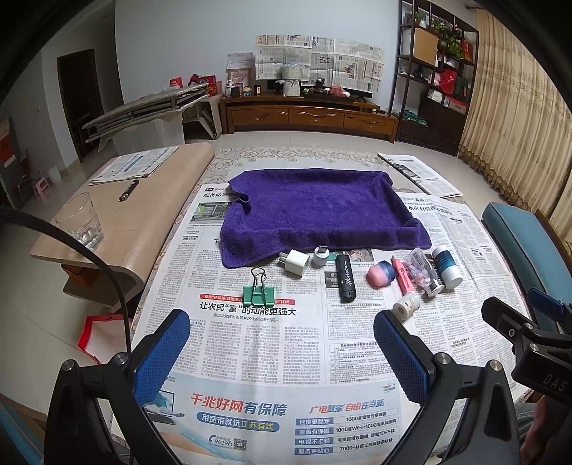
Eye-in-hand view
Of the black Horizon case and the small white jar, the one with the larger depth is the black Horizon case.
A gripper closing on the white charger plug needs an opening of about 0.03 metres.
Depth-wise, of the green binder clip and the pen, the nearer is the green binder clip.
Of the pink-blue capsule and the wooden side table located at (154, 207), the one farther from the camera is the wooden side table.
